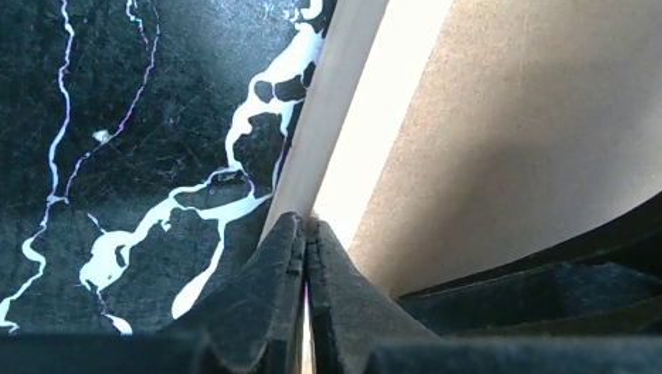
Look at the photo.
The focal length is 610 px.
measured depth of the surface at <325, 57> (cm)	14.1
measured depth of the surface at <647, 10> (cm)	16.6
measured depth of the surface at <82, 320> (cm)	16.7
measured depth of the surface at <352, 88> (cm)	13.3
